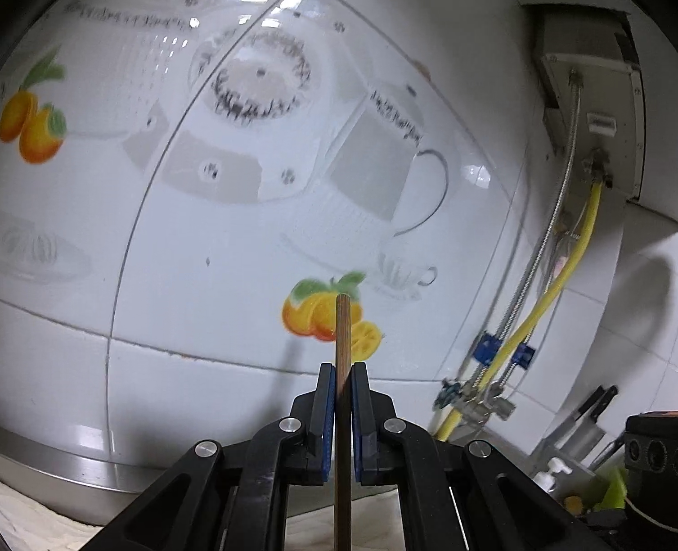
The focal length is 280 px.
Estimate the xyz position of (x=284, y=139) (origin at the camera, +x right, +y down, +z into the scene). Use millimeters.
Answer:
(-30, -75, 138)

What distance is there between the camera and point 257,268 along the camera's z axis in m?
0.153

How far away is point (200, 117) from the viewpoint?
0.359 feet

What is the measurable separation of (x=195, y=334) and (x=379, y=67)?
0.208m

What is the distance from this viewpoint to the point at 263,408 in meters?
0.184

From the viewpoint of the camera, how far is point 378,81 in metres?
0.154

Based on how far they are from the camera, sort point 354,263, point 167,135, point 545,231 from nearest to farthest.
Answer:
1. point 167,135
2. point 354,263
3. point 545,231

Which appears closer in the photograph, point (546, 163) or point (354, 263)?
point (354, 263)

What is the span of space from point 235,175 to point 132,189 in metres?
0.054

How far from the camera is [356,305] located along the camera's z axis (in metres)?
0.203

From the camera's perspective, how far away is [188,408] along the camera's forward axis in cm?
14.9

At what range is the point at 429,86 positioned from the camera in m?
0.178

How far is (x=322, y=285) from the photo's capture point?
18.1 centimetres

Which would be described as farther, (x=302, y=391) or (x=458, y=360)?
(x=458, y=360)

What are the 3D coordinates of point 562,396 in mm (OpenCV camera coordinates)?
(462, 238, 392)

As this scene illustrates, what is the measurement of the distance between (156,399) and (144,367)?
0.026m

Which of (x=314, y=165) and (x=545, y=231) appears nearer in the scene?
(x=314, y=165)

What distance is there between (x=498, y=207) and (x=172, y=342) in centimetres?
34.0

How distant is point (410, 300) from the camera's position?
0.778ft

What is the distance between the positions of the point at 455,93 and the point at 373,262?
0.176 m

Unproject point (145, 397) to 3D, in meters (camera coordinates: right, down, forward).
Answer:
(-0.122, 0.073, 0.130)

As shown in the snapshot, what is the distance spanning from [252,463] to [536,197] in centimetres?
48.1

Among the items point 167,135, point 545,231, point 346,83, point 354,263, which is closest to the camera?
point 167,135
